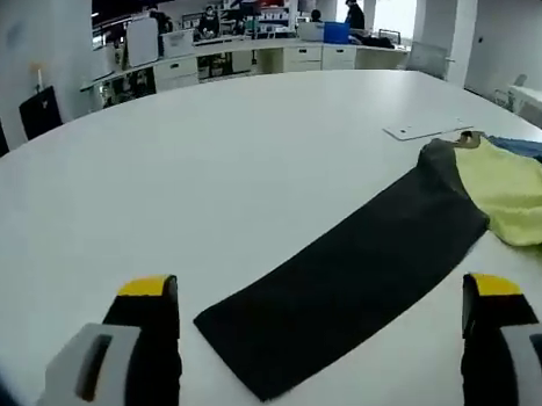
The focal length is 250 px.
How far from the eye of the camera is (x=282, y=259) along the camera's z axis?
228 mm

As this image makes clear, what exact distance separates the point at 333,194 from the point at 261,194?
0.09 metres

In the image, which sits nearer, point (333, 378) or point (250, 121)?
point (333, 378)

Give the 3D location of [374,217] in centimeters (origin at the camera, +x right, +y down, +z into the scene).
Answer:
(11.2, 1.8, 25.2)

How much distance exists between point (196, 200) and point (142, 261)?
10.9 cm

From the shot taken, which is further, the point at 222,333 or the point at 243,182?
the point at 243,182

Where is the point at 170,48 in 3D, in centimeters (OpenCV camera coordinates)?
(-92.9, -124.9, 165.2)

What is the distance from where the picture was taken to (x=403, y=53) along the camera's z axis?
2.27 meters

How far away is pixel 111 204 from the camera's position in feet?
1.02

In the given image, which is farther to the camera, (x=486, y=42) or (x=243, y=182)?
(x=486, y=42)

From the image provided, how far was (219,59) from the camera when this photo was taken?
400.8 cm

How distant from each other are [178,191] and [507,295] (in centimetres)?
34.9

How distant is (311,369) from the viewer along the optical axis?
5.71 inches

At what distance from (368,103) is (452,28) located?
4000mm

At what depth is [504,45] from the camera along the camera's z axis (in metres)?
2.12

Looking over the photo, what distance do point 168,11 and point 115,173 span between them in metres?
6.53

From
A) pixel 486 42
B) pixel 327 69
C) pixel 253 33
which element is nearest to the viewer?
pixel 327 69

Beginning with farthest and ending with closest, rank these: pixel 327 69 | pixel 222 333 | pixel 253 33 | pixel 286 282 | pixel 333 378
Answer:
1. pixel 253 33
2. pixel 327 69
3. pixel 286 282
4. pixel 222 333
5. pixel 333 378

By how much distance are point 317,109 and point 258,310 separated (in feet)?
1.51

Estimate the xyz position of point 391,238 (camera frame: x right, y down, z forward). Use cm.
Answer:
(12.0, 3.8, 22.6)

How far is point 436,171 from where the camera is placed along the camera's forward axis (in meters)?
0.30

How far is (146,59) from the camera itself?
5.288ft

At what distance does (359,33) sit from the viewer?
7.741 feet
